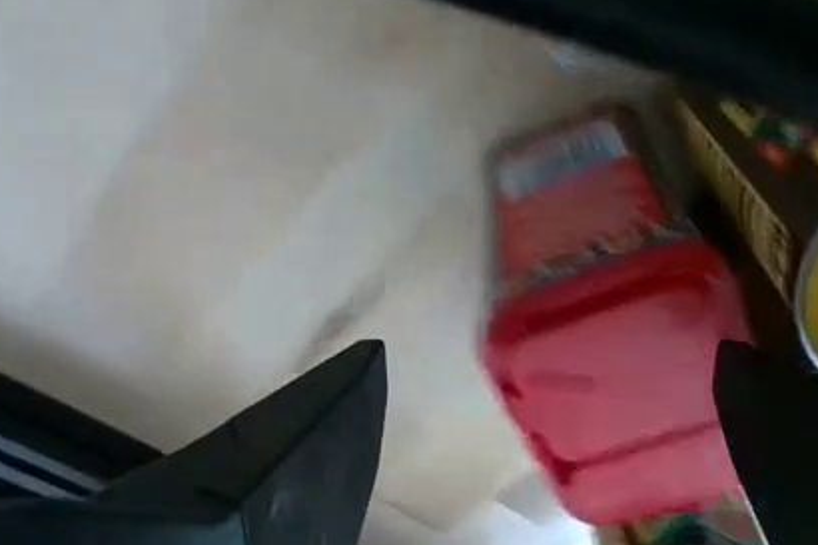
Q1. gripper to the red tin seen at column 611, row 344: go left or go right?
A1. right

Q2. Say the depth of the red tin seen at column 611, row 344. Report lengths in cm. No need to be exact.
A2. 12

